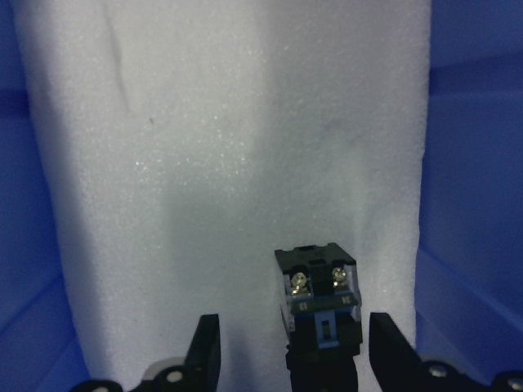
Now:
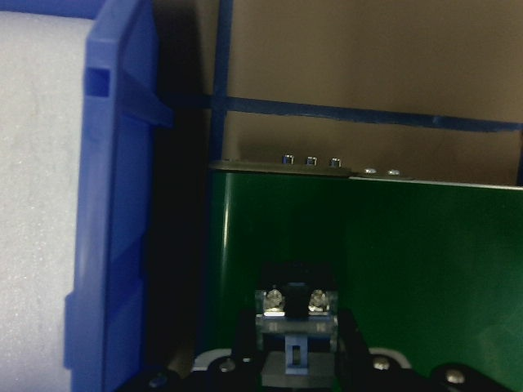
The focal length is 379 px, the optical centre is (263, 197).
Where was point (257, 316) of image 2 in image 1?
on the gripper
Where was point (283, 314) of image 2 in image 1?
moved
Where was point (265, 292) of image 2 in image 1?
moved
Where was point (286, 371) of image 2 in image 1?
moved
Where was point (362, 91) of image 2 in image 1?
out of view
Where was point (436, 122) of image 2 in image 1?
out of view
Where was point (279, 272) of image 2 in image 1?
moved
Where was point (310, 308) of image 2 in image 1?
moved
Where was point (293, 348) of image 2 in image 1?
moved
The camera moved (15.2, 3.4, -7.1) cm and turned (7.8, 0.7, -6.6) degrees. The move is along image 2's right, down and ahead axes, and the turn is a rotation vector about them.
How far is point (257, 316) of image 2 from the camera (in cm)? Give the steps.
Match in image 1: it moves with the camera, so can't triangulate
Estimated depth ~ 15.0 cm
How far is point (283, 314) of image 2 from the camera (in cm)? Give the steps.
Match in image 1: it moved, so can't triangulate
Estimated depth ~ 14.9 cm
